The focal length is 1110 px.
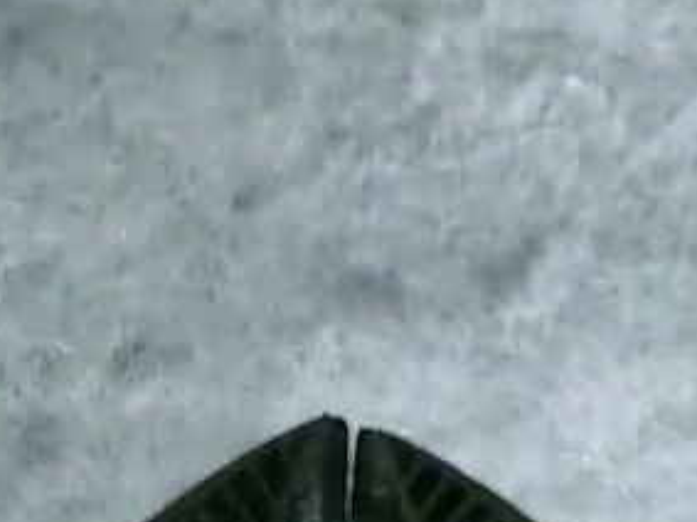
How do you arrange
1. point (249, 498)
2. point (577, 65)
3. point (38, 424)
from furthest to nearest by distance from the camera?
point (38, 424) > point (577, 65) > point (249, 498)

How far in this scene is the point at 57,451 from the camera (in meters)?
0.233

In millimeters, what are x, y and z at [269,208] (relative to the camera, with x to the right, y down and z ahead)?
(-15, -10, 216)

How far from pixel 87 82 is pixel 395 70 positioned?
2.28 inches

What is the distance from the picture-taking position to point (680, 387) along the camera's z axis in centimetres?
21.7

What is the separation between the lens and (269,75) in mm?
210

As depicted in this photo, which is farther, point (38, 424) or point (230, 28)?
point (38, 424)

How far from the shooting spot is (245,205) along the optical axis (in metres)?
0.216

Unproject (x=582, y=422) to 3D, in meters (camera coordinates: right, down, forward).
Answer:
(0.047, 0.032, 0.221)

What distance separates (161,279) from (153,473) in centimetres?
4.2

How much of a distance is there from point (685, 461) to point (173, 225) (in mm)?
113

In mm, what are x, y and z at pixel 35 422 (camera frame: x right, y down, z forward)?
(-63, 33, 231)

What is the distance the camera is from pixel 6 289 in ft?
0.738

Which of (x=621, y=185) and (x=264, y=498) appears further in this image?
(x=621, y=185)

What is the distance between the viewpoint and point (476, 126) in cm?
20.9

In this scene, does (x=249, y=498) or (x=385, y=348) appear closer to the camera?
(x=249, y=498)

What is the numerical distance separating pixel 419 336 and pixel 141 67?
0.243 ft

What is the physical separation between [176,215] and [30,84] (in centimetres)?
3.6

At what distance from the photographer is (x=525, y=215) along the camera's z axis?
0.212m

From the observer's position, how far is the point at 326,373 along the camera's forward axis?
223 mm

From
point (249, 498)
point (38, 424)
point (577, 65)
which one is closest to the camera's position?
point (249, 498)

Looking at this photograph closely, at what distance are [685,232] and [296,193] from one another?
2.97 inches

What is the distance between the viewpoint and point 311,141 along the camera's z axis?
0.696 ft
